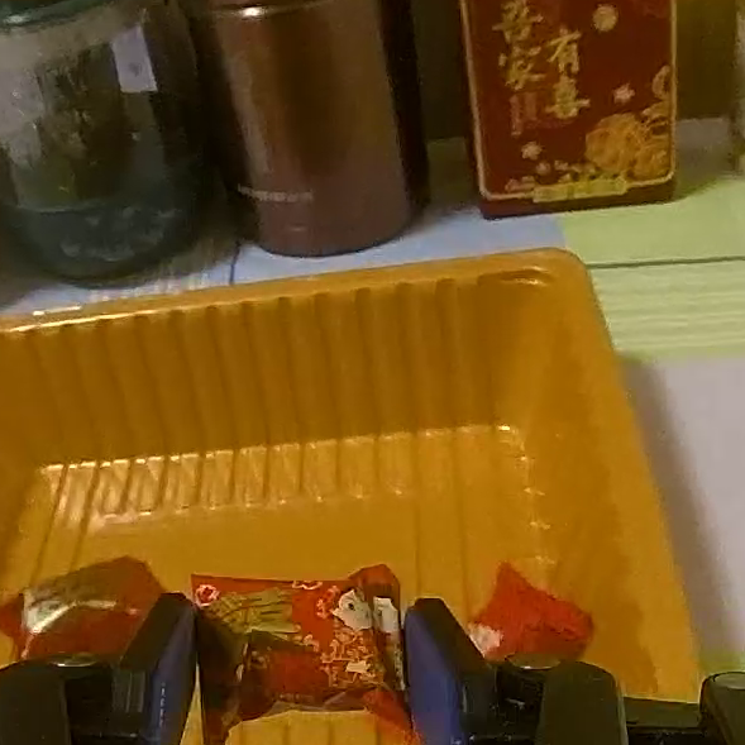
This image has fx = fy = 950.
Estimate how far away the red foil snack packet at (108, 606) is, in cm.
32.5
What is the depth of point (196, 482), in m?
0.382
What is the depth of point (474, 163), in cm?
46.2
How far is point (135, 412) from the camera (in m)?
0.386
